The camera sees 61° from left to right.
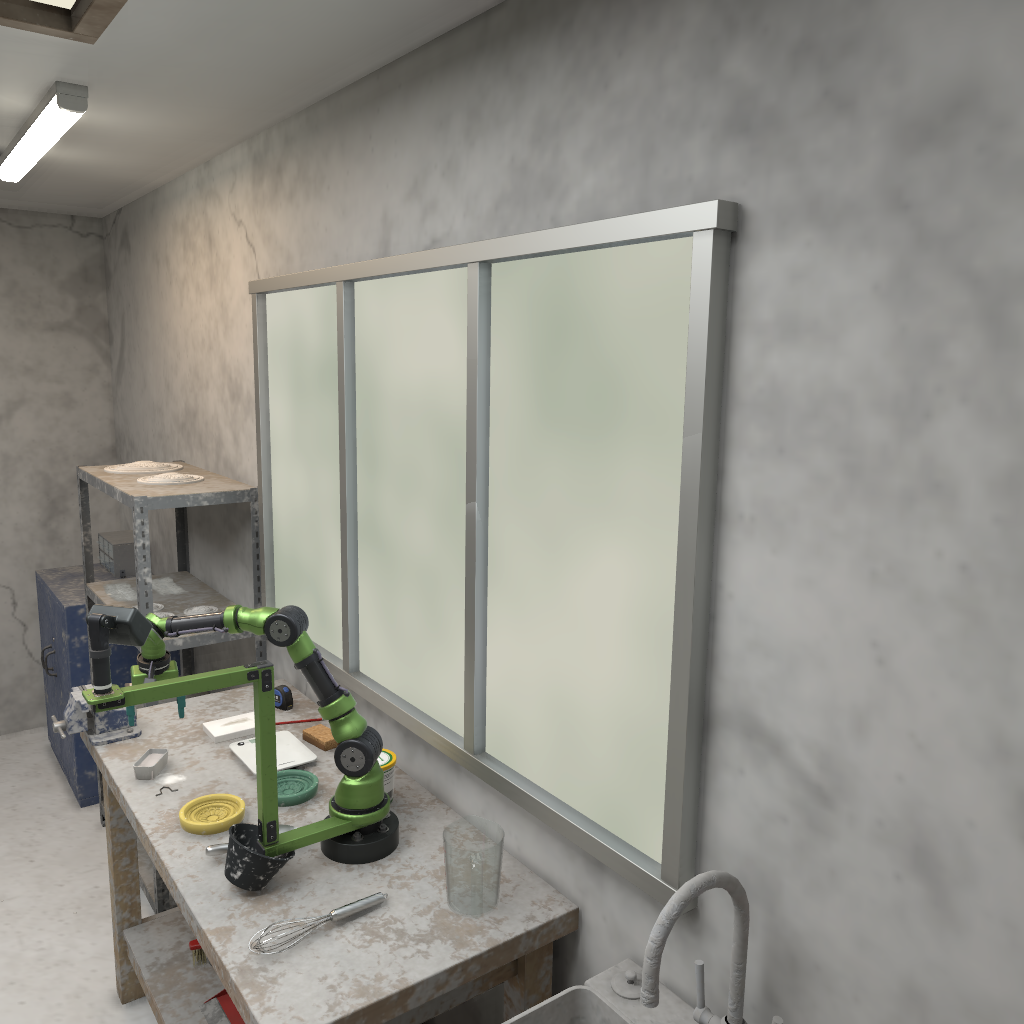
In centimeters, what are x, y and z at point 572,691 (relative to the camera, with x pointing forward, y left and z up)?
(165.9, -11.5, -34.1)

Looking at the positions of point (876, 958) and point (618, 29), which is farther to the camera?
point (618, 29)

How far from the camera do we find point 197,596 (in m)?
3.305

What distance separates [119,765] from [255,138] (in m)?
1.871

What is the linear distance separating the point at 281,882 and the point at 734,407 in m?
1.296

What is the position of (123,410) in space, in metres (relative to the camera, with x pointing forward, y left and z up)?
(4.373, 1.944, 0.508)

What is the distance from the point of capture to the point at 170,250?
3.502m

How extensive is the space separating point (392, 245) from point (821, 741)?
1.464 meters

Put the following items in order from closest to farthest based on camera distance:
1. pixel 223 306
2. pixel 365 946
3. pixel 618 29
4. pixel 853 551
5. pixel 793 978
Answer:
1. pixel 853 551
2. pixel 793 978
3. pixel 618 29
4. pixel 365 946
5. pixel 223 306

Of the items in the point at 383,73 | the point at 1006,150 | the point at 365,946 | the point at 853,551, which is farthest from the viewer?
the point at 383,73

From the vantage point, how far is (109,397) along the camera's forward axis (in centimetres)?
452.9

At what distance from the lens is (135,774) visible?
2.180 metres

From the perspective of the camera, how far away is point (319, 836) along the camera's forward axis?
1.799m

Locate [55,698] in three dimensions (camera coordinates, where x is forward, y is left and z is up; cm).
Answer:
(402.3, 210.2, -85.9)

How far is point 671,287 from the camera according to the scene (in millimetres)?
1369

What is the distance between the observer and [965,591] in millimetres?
1047

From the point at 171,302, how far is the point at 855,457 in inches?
123.00

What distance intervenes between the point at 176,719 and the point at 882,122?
2.329m

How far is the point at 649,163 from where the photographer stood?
1.394 metres

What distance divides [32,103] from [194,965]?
242.1cm

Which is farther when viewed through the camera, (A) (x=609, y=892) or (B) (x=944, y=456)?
(A) (x=609, y=892)

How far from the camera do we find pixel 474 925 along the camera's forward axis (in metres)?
1.646

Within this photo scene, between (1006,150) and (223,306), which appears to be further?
(223,306)
